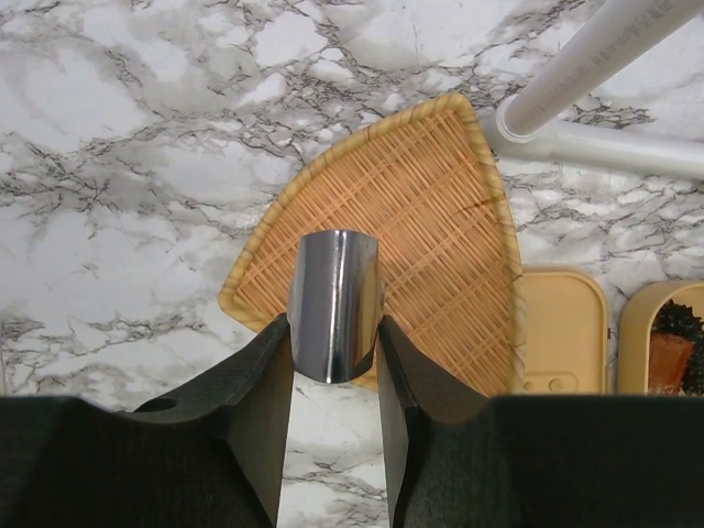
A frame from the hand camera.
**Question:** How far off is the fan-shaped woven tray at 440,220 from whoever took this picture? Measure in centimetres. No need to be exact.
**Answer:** Around 33 centimetres.

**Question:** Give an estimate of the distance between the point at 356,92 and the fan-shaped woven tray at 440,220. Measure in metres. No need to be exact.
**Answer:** About 0.12 metres apart.

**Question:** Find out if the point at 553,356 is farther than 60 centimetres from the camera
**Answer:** no

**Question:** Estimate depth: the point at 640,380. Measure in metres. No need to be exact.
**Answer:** Its depth is about 0.31 metres.

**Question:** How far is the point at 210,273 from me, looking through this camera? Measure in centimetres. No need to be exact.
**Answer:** 36 centimetres from the camera.

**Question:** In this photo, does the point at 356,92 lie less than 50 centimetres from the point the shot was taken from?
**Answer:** yes

